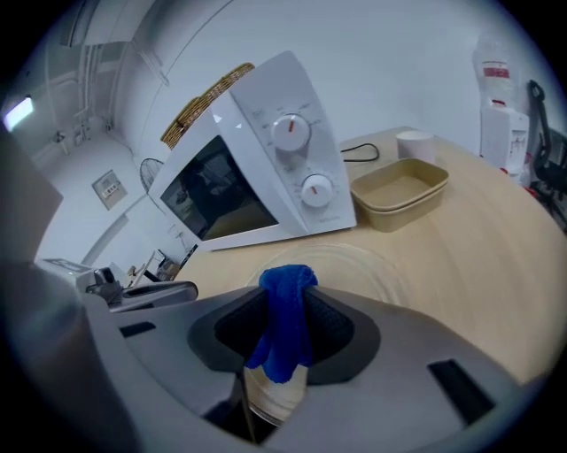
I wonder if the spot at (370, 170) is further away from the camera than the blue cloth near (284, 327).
Yes

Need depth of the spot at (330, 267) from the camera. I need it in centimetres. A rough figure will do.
It's 19cm away.

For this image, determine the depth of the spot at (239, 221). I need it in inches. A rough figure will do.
Approximately 10in.

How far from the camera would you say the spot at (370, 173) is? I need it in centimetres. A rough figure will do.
Around 23cm.

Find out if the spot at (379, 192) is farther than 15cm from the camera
Yes

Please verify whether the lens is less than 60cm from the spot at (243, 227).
Yes

